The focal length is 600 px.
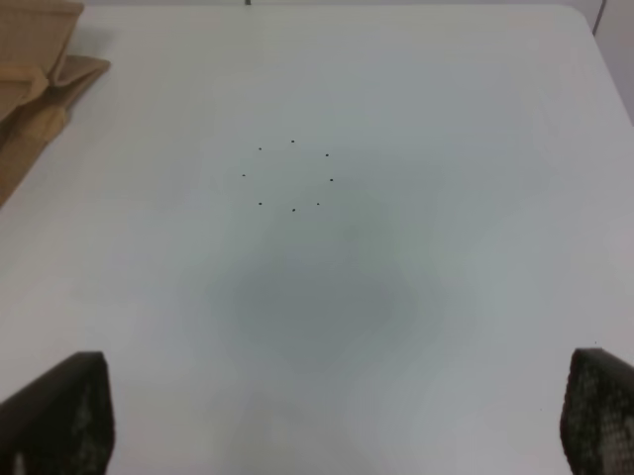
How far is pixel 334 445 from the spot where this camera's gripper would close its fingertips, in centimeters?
26.7

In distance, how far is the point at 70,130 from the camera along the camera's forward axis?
552mm

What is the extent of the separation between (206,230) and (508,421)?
259 millimetres

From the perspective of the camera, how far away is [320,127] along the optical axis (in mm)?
558

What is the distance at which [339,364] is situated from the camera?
0.403 m

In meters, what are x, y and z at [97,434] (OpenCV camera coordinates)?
(-0.044, 0.039, 0.120)

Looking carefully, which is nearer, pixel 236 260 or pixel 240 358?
pixel 240 358

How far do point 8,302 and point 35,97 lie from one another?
0.196 m

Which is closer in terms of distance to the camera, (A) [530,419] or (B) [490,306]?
(A) [530,419]

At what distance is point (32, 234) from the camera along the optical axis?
473 mm

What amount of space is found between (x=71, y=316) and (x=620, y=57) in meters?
0.650

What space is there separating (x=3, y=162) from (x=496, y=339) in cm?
42.6

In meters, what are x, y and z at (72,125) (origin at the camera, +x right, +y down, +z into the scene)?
(-0.225, -0.103, 0.556)

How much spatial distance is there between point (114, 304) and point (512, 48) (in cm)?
47.6

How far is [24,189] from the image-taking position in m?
0.504

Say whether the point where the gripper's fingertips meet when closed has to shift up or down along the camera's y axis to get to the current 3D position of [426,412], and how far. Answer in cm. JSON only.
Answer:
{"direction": "down", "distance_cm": 8.0}

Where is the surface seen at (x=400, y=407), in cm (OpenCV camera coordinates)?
(5.2, 10.7, 38.5)

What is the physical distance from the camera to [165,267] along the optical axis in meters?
0.454

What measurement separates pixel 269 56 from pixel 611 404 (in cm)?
57.1

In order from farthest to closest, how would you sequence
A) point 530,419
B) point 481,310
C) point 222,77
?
point 222,77 → point 481,310 → point 530,419

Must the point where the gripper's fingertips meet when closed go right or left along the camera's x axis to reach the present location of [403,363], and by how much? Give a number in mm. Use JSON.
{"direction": "right", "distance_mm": 54}

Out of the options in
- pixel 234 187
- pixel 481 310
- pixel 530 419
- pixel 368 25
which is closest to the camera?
pixel 530 419

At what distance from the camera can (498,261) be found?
1.509 feet

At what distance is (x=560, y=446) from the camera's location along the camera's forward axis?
1.215 ft

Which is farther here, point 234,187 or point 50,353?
point 234,187

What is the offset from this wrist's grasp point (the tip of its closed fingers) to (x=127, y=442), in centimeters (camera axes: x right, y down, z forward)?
(-11.9, 9.4, 24.9)

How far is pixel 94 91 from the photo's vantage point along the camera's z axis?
1.929 ft
